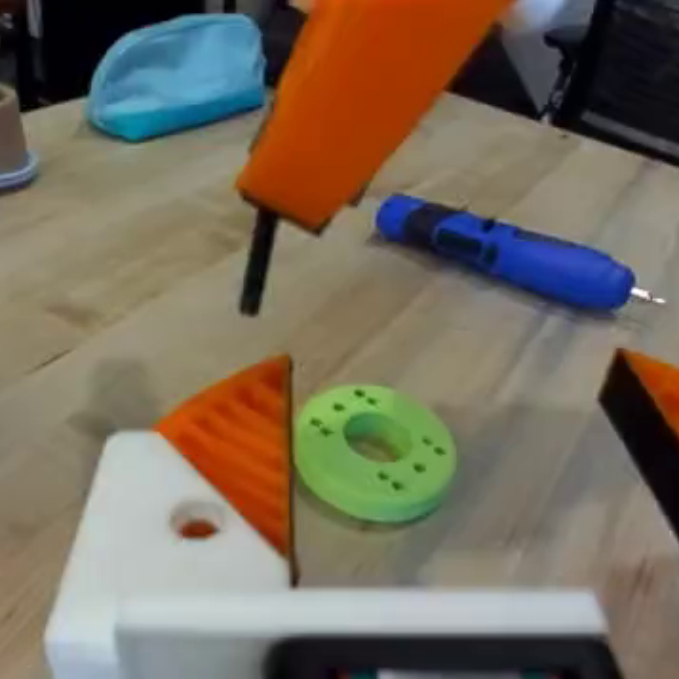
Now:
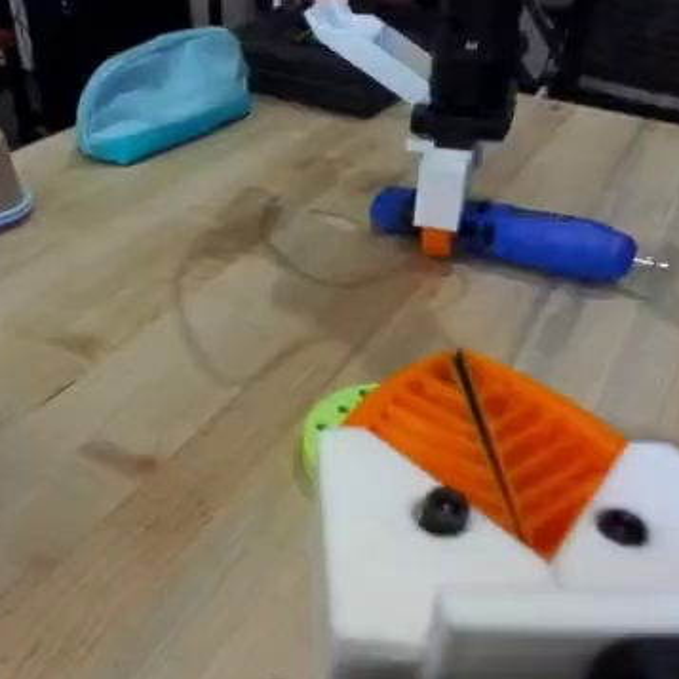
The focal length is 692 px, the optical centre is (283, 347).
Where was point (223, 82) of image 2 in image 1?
[240, 71]
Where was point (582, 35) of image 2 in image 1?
[591, 71]
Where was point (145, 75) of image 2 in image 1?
[164, 53]
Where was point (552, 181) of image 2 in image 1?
[555, 208]
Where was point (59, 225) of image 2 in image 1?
[63, 193]
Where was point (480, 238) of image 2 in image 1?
[483, 256]
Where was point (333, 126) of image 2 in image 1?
hidden
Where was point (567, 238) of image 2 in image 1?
[569, 264]
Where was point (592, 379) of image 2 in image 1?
[581, 404]
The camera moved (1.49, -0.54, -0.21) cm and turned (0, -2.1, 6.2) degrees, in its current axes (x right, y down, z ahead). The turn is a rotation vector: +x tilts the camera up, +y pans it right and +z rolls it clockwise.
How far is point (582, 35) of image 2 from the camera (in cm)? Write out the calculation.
Same point in image 1: (591, 71)
Lens distortion: small
Corrected for the turn = (591, 71) rotated by (0, 2.1, -6.2) degrees = (589, 33)
Disparity in x = 589 - 582 = 7 px, too small to triangulate
Estimated depth ~ 156.7 cm
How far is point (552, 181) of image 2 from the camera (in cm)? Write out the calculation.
Same point in image 1: (555, 208)
Lens distortion: small
Corrected for the turn = (555, 208) rotated by (0, 2.1, -6.2) degrees = (568, 176)
Disparity in x = 568 - 552 = 16 px
Pixels from centre = 568 - 283 = 285 px
Depth = (focal length * move right - pixels from centre * move ahead) / disparity = (692 * 1.49 - 285 * (-0.21)) / 16 = (1031.08 - (-59.85)) / 16 = 1090.93 / 16 = 68.2 cm
